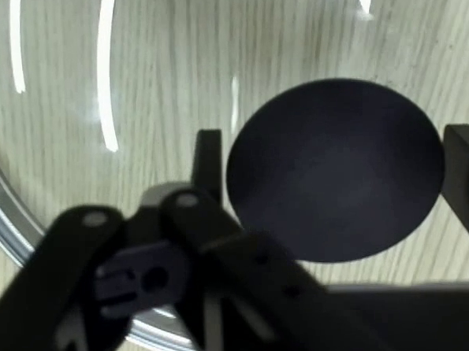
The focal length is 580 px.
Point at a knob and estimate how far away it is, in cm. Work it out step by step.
Pixel: (336, 173)
Edge pixels: (253, 115), (421, 223)
Size in the image = sqrt((421 - 253)^2 + (223 - 115)^2) = 200 px
True size: about 5.5 cm
Depth = focal length * true size / size in the image = 580 * 5.5 / 200 = 15.9 cm
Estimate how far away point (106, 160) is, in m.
0.23
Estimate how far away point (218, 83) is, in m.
0.22
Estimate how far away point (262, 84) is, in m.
0.21
